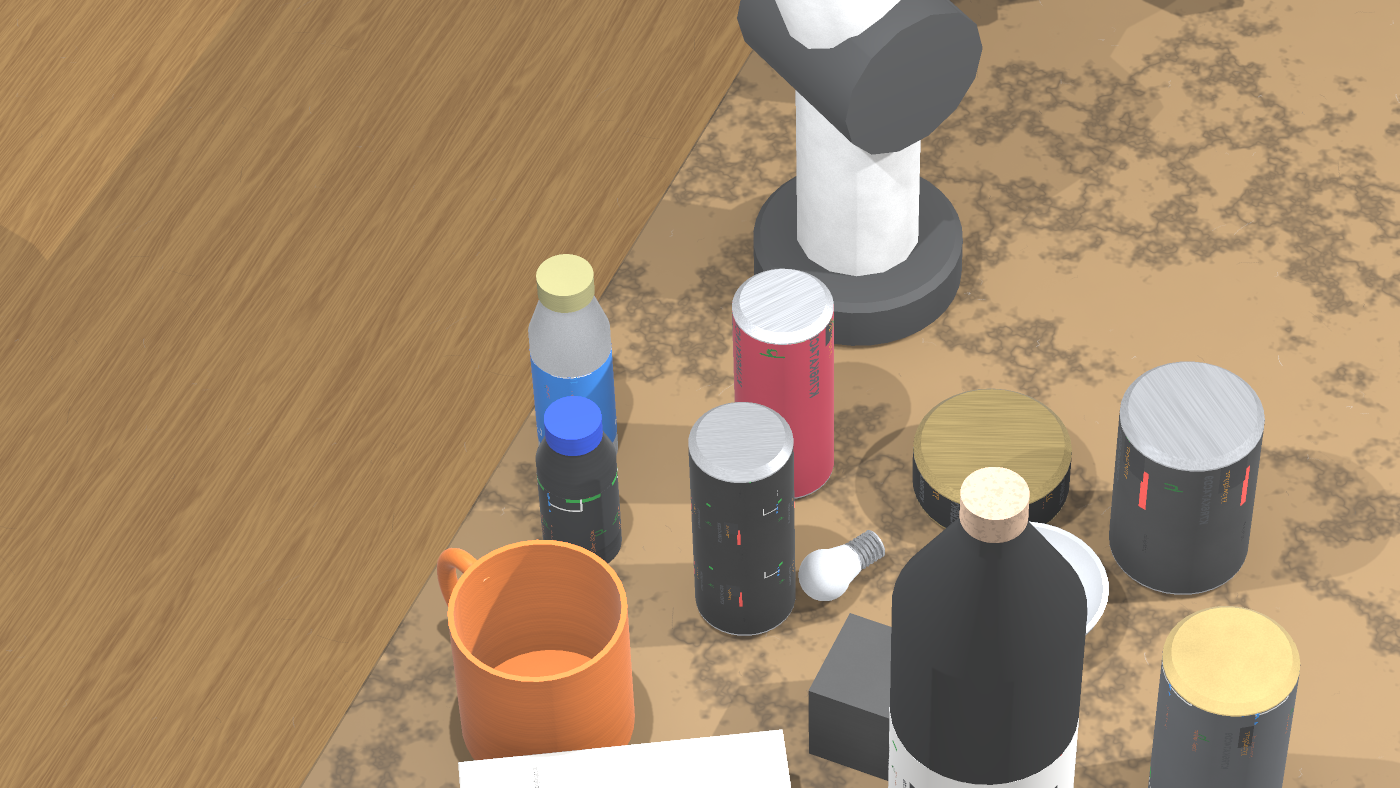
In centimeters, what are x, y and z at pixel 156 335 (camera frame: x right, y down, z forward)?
(-43.0, -4.6, 296.3)

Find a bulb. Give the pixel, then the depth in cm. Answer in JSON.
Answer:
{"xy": [838, 566], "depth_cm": 196.8}

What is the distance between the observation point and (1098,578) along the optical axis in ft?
6.441

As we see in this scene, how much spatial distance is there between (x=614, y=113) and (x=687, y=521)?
1.134 metres

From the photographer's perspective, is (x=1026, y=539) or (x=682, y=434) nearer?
(x=1026, y=539)

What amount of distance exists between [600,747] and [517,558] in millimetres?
105

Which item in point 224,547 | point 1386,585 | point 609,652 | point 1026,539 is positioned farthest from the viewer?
point 224,547

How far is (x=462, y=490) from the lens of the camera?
284.9 centimetres

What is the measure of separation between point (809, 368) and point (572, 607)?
0.175 m

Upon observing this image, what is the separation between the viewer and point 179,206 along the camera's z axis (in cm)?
305.6

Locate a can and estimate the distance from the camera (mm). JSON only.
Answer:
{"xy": [1224, 702], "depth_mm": 1783}

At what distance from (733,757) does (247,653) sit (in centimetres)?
94.5

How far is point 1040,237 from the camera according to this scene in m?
2.155

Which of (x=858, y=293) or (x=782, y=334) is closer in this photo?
(x=782, y=334)

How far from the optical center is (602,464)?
195.0 centimetres

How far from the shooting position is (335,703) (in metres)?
2.719

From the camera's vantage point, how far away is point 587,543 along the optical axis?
1985mm

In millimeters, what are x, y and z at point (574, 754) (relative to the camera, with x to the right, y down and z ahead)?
(-63, 181, 1878)

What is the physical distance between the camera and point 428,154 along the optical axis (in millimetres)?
3088
